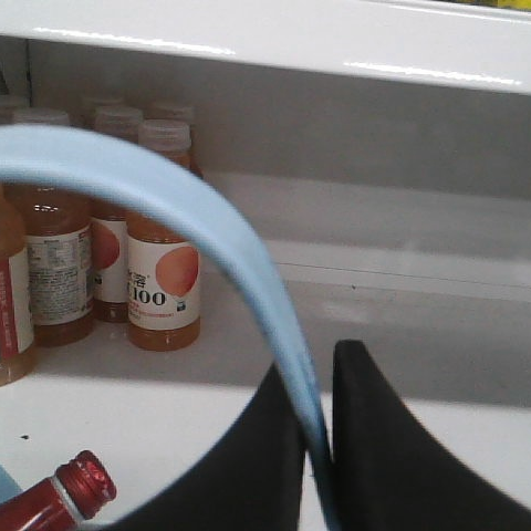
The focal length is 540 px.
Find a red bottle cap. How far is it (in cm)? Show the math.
Pixel: (85, 480)
Edges: (72, 460), (102, 505)
Size in pixels = sqrt((102 - 72)**2 + (505 - 460)**2) = 54 px
True size ~ 2.7 cm
Depth = focal length * true size / size in pixels = 540 * 2.7 / 54 = 27.0 cm
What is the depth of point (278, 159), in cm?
56.7
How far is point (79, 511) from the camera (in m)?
0.261
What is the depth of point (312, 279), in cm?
61.6
